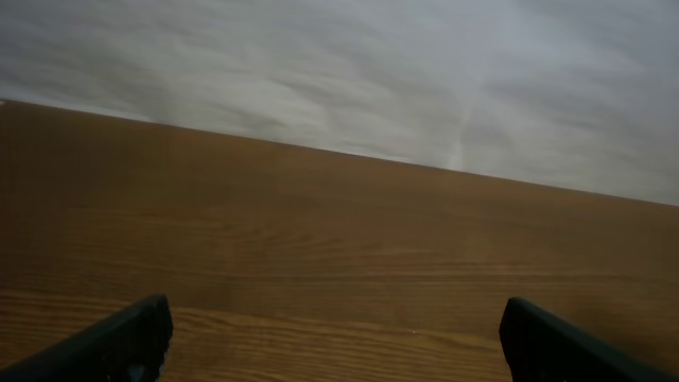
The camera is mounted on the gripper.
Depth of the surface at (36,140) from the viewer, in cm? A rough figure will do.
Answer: Depth: 50 cm.
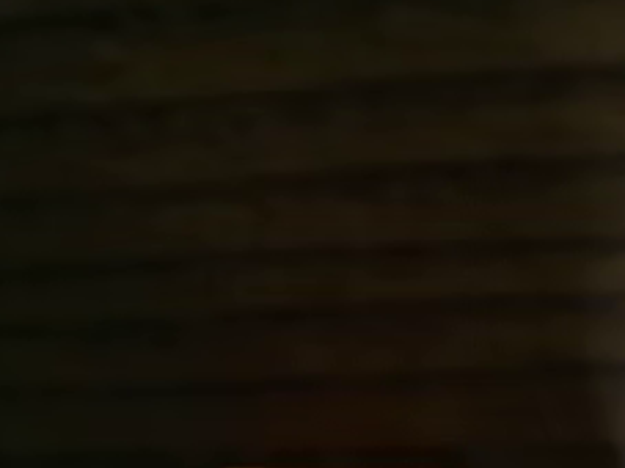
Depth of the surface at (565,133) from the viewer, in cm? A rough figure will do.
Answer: Depth: 9 cm.
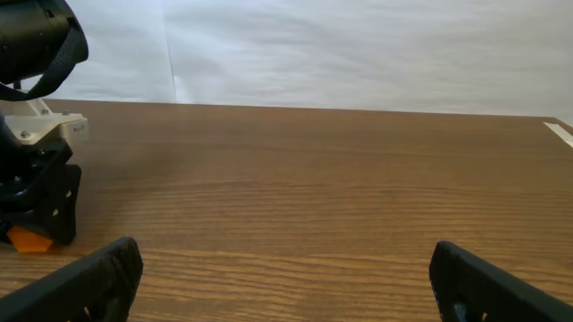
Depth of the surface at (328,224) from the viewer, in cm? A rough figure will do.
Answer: Depth: 35 cm.
